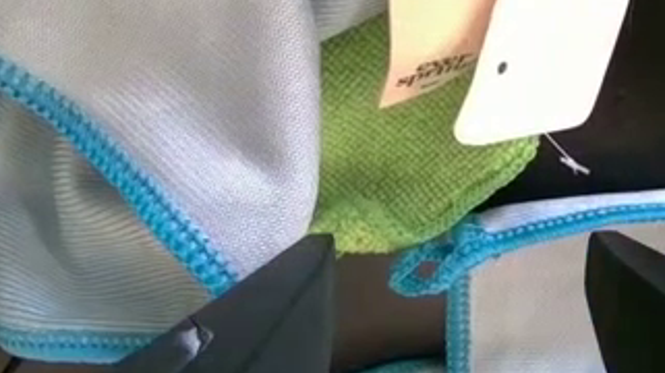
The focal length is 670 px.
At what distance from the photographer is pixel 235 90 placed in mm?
123

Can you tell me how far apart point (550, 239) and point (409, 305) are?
5.2 cm

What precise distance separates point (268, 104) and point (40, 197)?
0.194ft

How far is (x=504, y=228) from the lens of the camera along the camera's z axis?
0.157 meters

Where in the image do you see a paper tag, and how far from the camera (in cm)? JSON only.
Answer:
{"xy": [533, 54], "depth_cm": 13.4}

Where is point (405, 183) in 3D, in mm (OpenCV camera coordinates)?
(17, -1, 151)

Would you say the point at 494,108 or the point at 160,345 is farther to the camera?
the point at 494,108

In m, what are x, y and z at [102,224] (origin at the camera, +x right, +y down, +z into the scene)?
(-0.044, 0.007, 0.136)

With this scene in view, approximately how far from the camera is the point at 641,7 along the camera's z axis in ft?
0.495

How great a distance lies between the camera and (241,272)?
0.121 m

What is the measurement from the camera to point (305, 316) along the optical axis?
85mm

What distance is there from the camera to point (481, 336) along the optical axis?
181mm

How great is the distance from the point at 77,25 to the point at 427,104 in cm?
6.7

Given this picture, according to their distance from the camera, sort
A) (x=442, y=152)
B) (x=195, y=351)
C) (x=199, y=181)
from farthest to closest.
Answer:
1. (x=442, y=152)
2. (x=199, y=181)
3. (x=195, y=351)

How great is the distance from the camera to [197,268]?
0.119m

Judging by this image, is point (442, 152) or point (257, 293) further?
point (442, 152)

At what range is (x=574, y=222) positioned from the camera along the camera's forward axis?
15.3cm

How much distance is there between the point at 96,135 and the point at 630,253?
0.305 feet
